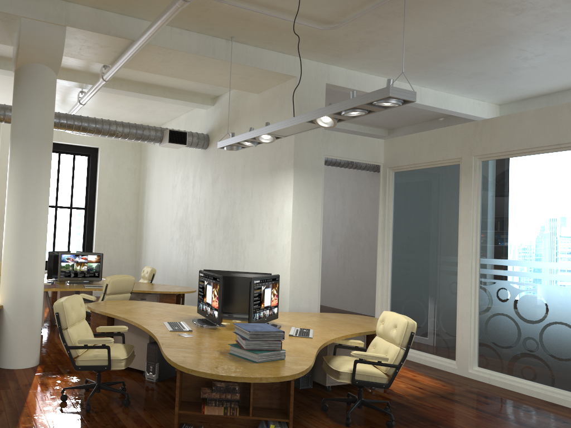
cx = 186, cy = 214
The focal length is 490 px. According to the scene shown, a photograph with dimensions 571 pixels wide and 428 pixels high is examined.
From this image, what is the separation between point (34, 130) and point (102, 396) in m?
3.21

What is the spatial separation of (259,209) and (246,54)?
8.07 ft

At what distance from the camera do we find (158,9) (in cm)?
607

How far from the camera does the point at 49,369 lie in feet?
19.6

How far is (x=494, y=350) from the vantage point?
6303 millimetres

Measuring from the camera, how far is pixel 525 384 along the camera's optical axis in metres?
5.88

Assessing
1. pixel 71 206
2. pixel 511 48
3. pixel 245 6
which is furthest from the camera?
pixel 71 206

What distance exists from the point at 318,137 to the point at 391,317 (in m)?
3.43

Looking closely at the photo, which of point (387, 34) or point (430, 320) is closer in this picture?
point (387, 34)

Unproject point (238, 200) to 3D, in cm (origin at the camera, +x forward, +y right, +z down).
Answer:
(869, 92, -24)

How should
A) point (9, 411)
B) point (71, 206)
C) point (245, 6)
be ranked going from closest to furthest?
point (9, 411) → point (245, 6) → point (71, 206)

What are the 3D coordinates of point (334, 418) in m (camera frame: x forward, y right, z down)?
(4.75, 1.42, 1.96)

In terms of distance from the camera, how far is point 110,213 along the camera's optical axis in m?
13.2

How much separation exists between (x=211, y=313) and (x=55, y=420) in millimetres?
1841

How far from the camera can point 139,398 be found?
504 cm

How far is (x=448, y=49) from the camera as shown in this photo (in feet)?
22.5

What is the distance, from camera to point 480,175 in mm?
6598

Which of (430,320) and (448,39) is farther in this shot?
(430,320)

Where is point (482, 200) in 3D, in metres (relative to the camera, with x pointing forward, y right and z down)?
(6.58, 3.93, -0.18)

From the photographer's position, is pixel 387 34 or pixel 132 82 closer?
pixel 387 34

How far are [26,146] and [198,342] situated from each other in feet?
10.7

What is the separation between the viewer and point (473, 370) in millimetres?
6475

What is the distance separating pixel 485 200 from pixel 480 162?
0.51m
